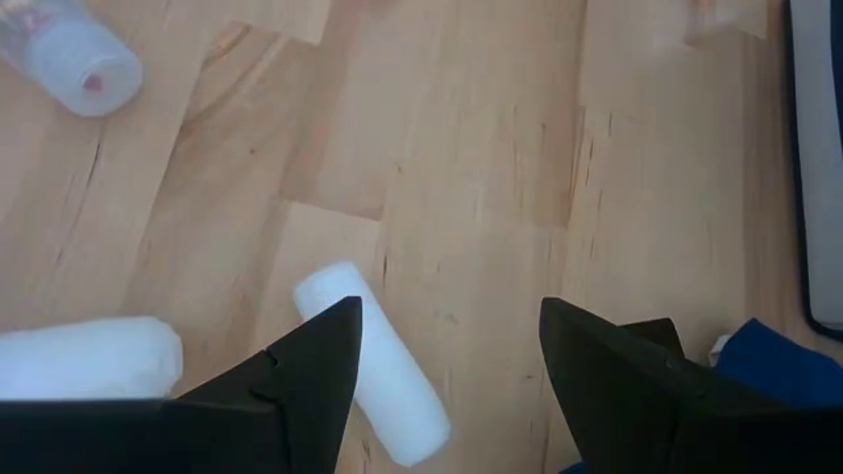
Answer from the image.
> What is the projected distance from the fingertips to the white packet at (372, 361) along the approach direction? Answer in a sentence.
Along the tool axis, the white packet at (372, 361) sits beyond the tool tip by 46 mm.
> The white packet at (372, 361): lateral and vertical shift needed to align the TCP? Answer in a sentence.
The gripper is lined up with the white packet at (372, 361) once it moves 29 mm to the left and 50 mm down.
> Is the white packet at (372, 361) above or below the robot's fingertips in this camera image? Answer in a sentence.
The white packet at (372, 361) appears below the robot's fingertips in the camera image.
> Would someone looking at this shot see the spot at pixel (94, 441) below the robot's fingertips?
Yes.
